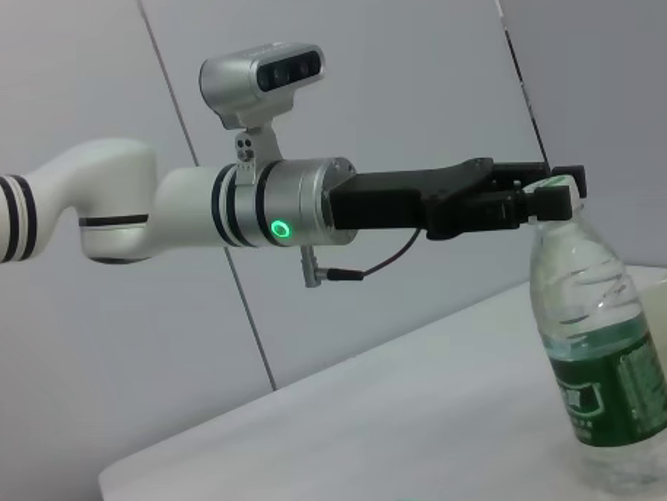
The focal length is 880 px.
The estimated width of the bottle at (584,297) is 0.058 m.
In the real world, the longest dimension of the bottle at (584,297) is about 0.188 m.
